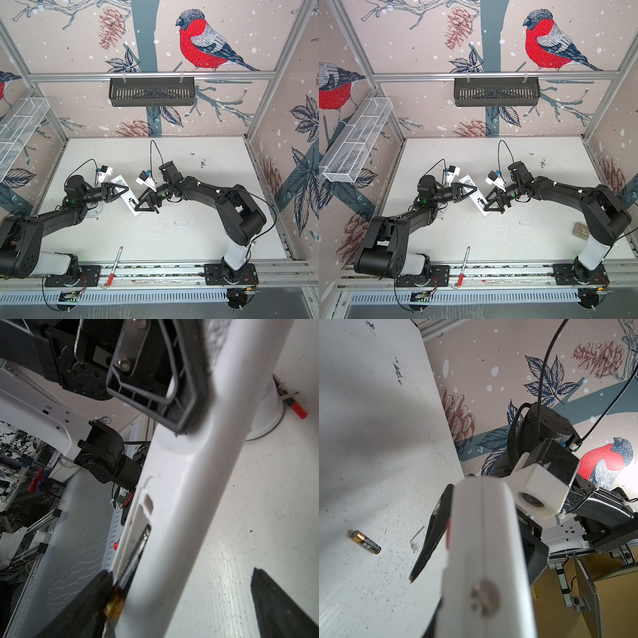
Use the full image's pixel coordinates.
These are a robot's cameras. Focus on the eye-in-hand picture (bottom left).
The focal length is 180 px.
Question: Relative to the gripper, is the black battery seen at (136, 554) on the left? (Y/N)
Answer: Y.

